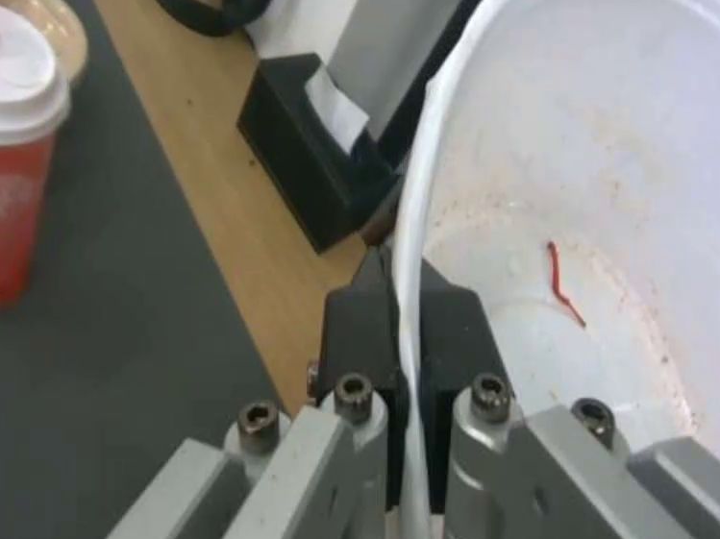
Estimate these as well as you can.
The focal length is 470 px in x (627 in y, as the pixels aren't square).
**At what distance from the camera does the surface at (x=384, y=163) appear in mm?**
698mm

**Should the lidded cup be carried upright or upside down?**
Upright

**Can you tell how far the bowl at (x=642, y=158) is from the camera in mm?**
193mm

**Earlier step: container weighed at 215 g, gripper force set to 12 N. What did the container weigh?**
The container weighed 215 g.

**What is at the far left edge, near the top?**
A red cup with a white lid

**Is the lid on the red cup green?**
No, the lid is white.

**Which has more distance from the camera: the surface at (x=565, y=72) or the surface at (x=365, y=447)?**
The surface at (x=565, y=72)

